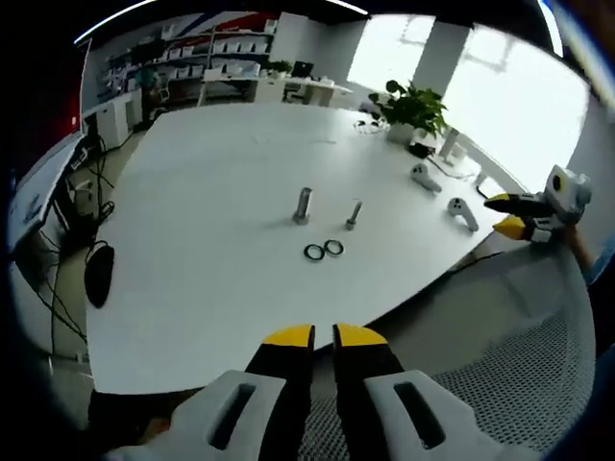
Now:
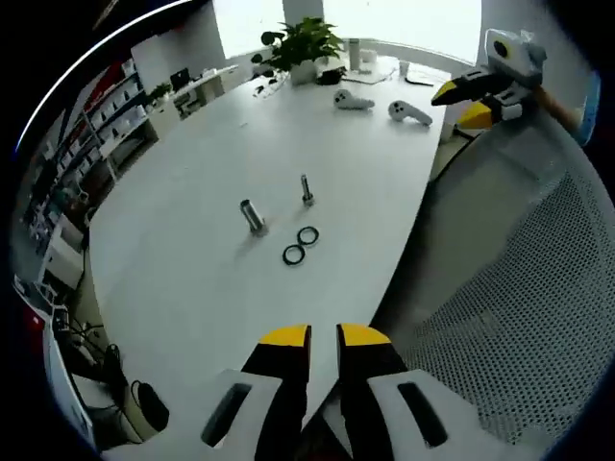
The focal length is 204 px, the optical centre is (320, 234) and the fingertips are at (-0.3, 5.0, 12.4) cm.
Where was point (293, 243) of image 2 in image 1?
[319, 245]
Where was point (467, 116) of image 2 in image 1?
[504, 223]
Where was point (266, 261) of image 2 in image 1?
[289, 244]
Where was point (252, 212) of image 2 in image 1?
[306, 201]
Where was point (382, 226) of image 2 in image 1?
[393, 279]
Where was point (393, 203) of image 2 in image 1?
[411, 268]
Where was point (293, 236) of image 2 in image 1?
[322, 241]
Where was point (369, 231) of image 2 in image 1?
[381, 276]
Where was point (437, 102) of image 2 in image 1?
[489, 204]
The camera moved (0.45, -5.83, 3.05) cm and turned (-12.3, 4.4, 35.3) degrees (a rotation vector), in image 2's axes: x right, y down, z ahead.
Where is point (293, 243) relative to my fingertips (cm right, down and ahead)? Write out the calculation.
Match in image 1: (319, 245)
Lens distortion: small
With the camera's turn undone = (319, 245) rotated by (12.3, -4.4, -35.3) degrees = (298, 207)
Disparity in y = 207 - 243 = -36 px
Pixels from centre = 207 - 234 = -27 px
Depth = (focal length · move down - pixels from centre · move ahead) / disparity = (204 · (-5.83) - (-27) · 3.05) / (-36) = (-1189.32 - (-82.35)) / (-36) = -1106.97 / (-36) = 30.7 cm
Right of the camera = (x - centre x) · depth / focal length = (293 - 320) · 30.7 / 204 = -4.1 cm
Down from the camera = (y - centre y) · depth / focal length = (243 - 234) · 30.7 / 204 = 1.4 cm
Offset = (right, down, depth) - fingertips = (-4.1, 1.4, 30.7) - (-0.3, 5.0, 12.4) = (-3.8, -3.6, 18.3) cm
Between the fingers? no
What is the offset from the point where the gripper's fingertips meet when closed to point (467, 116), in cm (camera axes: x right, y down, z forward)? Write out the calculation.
Match in image 1: (504, 223)
Lens distortion: too large to triangulate
Depth by eye ≈ 15.1 cm
Right of the camera ≈ 16.1 cm
Down from the camera ≈ -12.9 cm
Offset = (right, down, depth) - fingertips = (16.1, -12.9, 15.1) - (-0.3, 5.0, 12.4) = (16.4, -17.9, 2.7) cm
Between the fingers? no
